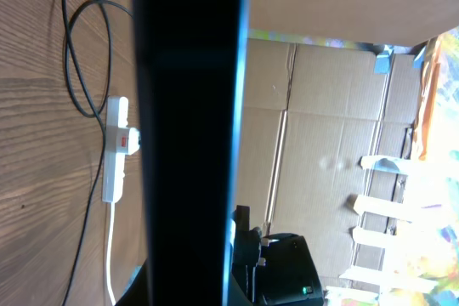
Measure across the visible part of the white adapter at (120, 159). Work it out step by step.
Physical span: about 20.4 cm
Edge pixels: (119, 198), (124, 97)
Apparent span = sqrt((124 - 119)^2 + (198 - 97)^2) = 101 px
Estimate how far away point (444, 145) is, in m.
0.87
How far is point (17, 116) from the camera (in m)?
0.27
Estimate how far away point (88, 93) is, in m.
0.41
